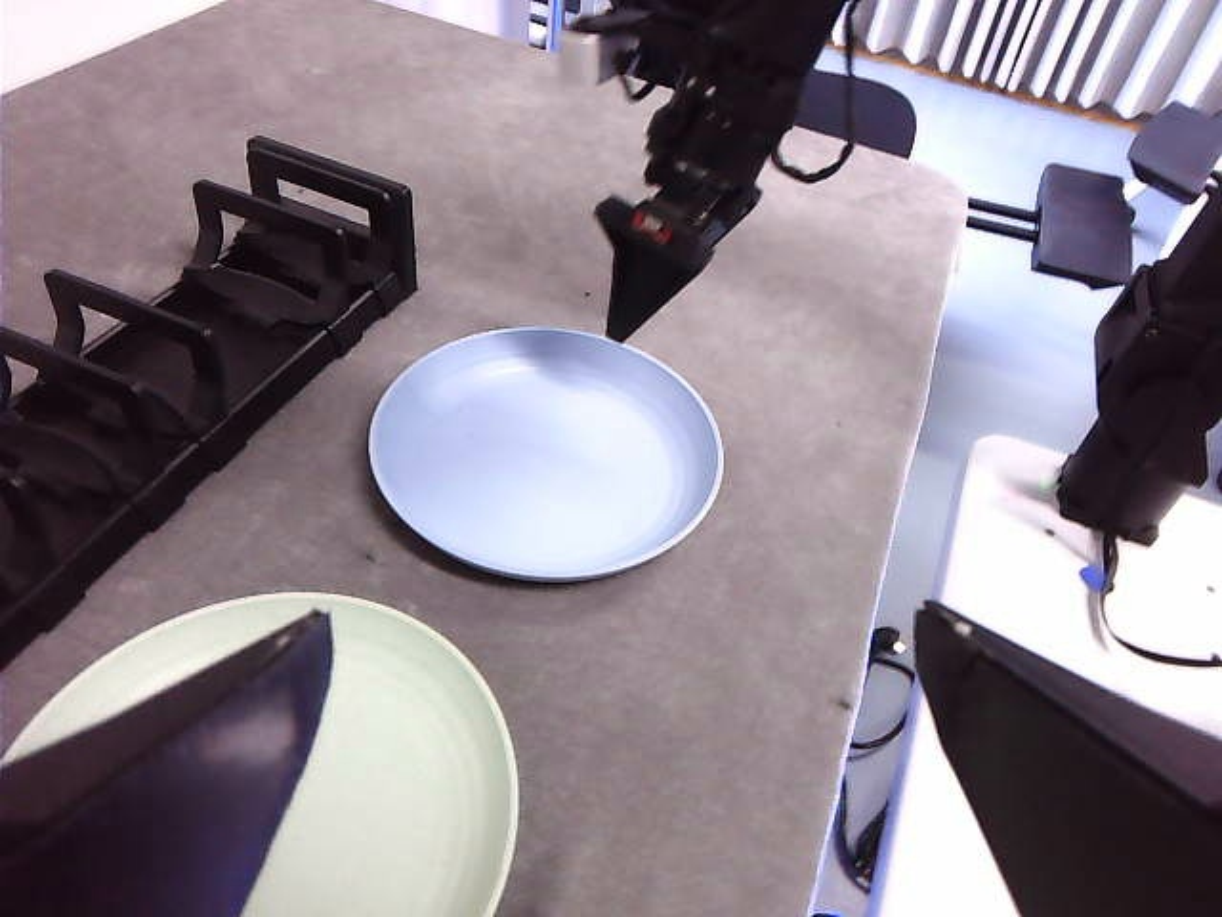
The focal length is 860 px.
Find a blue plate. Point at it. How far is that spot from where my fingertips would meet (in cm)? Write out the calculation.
Where the fingertips would meet: at (632, 668), depth ≈ 12.3 cm
Blue plate: at (547, 447), depth ≈ 52.0 cm
Ahead = object depth − fingertip depth = 52.0 − 12.3 = 39.7 cm
Right of the fingertips ≈ -4.8 cm
Down from the fingertips ≈ -3.7 cm
Distance = √(ahead² + right² + down²) = √(39.7² + (-4.8)² + (-3.7)²) = 40.2 cm
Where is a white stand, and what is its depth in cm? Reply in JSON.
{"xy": [1012, 574], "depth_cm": 49.5}
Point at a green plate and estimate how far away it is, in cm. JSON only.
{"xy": [361, 767], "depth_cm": 37.3}
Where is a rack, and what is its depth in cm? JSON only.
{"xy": [193, 363], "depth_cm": 46.0}
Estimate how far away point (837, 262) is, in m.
0.70
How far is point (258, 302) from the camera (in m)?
0.55
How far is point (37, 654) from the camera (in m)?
0.39
